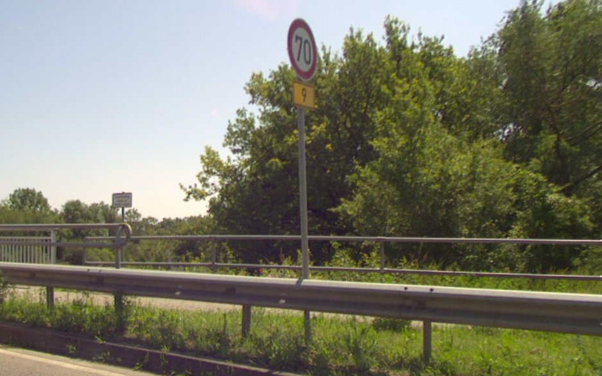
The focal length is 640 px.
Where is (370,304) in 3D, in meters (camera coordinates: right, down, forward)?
(0.60, 1.03, 6.04)

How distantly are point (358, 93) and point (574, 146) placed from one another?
8.15 metres

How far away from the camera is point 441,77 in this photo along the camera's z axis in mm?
27974

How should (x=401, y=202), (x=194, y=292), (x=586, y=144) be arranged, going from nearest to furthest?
(x=194, y=292)
(x=401, y=202)
(x=586, y=144)

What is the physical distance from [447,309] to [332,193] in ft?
60.6

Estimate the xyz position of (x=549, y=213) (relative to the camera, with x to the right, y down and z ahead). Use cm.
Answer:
(605, 64, 1781)

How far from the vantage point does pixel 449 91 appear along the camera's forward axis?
27011 millimetres

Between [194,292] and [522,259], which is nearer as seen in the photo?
[194,292]

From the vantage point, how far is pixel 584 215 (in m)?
18.3

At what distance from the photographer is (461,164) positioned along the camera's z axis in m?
17.7

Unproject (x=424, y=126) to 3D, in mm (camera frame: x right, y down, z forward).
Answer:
(3183, -1570, 18454)

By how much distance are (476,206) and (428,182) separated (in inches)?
57.2

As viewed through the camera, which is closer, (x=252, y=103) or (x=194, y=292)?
(x=194, y=292)

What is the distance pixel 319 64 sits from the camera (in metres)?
6.56

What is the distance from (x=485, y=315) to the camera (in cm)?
560

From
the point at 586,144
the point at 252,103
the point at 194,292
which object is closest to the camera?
the point at 194,292

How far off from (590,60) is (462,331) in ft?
56.5

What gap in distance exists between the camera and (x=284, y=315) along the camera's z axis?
8.30m

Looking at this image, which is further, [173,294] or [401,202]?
[401,202]

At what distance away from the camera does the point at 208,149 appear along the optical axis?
2480 cm

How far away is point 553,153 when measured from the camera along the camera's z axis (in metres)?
20.0

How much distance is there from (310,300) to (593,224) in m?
13.1

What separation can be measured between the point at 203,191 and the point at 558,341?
717 inches
